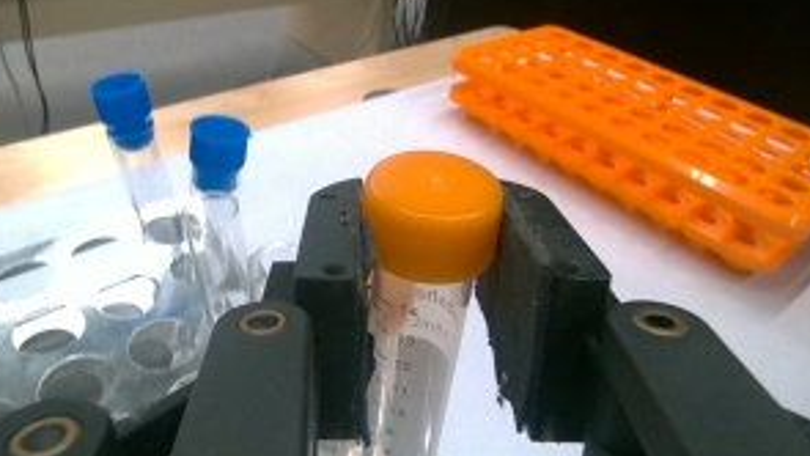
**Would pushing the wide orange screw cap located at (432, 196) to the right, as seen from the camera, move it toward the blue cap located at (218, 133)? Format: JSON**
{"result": "no"}

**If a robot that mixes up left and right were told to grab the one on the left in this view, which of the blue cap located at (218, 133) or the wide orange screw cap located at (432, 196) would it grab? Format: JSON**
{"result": "the wide orange screw cap"}

